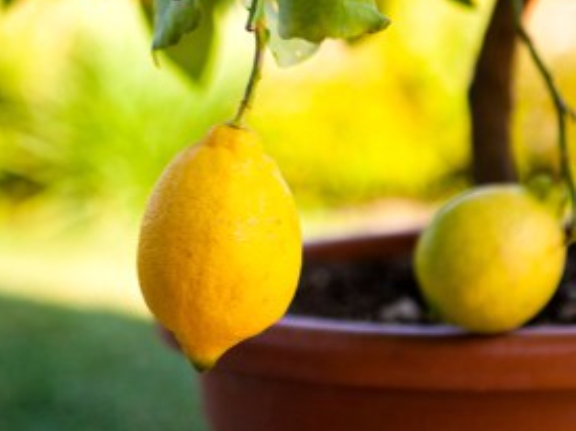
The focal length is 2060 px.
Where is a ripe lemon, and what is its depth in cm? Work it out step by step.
Location: (218, 243)
Edges: (204, 369), (233, 126)
Size in the image = √((233 − 204)² + (369 − 126)²) = 245 px
Physical size ≈ 8.9 cm
Depth = focal length × physical size ÷ size in the image = 2060 × 8.9 ÷ 245 = 74.8 cm
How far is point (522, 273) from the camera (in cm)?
89.5
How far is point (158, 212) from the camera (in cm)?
76.2
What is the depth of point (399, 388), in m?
0.93
